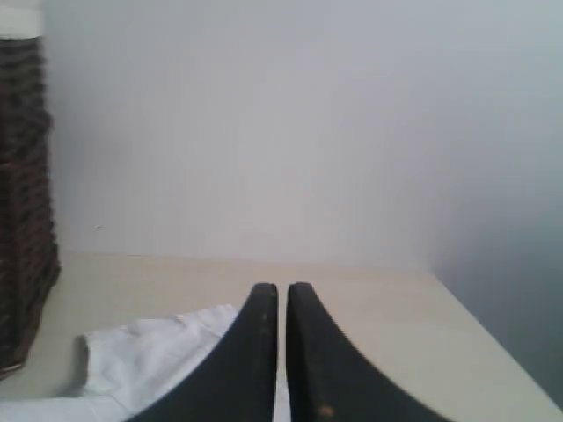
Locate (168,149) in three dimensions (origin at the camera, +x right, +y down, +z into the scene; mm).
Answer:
(-158, -63, 614)

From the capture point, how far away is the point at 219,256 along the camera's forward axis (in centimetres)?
69.3

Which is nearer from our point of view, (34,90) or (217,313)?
(34,90)

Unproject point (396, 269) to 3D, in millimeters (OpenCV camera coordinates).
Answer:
(197, 128, 738)

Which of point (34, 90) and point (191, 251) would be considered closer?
point (34, 90)

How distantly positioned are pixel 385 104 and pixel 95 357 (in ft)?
1.583

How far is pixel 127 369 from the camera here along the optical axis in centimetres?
44.2

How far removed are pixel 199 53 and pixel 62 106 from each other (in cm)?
19.4

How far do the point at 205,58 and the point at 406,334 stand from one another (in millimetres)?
450

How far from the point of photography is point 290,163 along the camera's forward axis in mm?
641

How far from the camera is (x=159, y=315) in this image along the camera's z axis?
1.762 ft

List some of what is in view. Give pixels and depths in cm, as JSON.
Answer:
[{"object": "T-shirt", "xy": [149, 360], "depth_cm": 45.9}, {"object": "basket", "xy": [23, 202], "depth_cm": 40.2}]

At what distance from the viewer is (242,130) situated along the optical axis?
2.014 feet

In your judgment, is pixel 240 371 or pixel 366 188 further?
pixel 366 188

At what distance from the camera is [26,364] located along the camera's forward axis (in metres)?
0.429

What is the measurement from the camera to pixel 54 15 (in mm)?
530

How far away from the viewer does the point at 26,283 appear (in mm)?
427

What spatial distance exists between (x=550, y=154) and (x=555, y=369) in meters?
0.456
